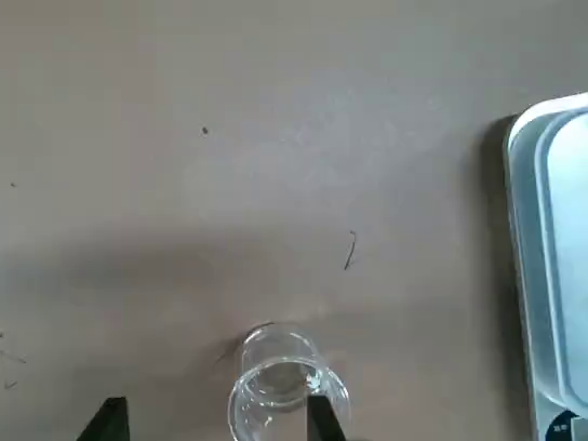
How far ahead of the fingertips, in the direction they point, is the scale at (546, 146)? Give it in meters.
Approx. 0.038 meters.
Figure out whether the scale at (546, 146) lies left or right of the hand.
I'd say right.
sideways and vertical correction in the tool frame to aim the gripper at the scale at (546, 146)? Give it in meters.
You'd move 0.141 meters to the right and 0.101 meters up.
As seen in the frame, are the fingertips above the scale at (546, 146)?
No.
